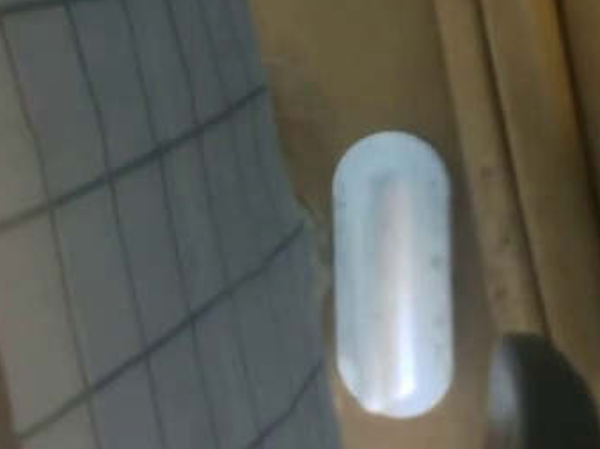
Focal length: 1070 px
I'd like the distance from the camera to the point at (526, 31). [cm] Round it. 14 centimeters
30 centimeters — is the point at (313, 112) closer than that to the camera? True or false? true
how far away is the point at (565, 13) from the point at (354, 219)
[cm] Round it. 4 centimeters
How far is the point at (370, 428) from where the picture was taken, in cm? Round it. 16 centimeters
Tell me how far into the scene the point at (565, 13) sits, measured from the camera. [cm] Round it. 14 centimeters
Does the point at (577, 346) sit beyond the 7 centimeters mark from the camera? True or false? true
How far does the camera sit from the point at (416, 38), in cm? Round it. 15 centimeters
